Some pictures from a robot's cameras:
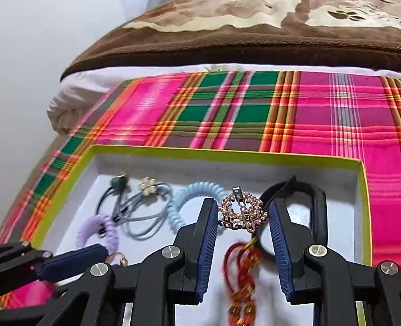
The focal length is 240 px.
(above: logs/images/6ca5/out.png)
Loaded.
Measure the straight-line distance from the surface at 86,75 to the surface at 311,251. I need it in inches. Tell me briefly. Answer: roughly 29.2 inches
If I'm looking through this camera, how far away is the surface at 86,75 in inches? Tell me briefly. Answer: I'd estimate 25.0 inches.
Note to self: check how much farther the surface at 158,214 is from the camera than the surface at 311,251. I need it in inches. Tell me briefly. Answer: It's 5.3 inches deeper.
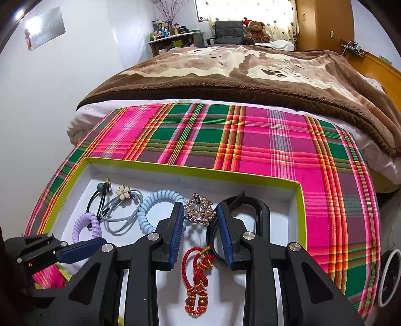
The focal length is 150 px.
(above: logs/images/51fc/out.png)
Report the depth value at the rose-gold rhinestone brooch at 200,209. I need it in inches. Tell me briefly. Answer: Roughly 5.6 inches from the viewpoint.
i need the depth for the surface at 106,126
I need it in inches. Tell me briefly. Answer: Depth: 11.9 inches.
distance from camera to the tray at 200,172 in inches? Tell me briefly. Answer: I'd say 5.8 inches.
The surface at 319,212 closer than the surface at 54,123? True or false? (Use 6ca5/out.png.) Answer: True.
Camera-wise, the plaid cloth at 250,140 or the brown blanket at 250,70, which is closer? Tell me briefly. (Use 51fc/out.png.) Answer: The plaid cloth is in front.
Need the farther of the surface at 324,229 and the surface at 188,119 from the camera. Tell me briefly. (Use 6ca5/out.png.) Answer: The surface at 188,119, I'd say.
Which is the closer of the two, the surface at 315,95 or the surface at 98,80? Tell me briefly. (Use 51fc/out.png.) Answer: Going with the surface at 315,95.
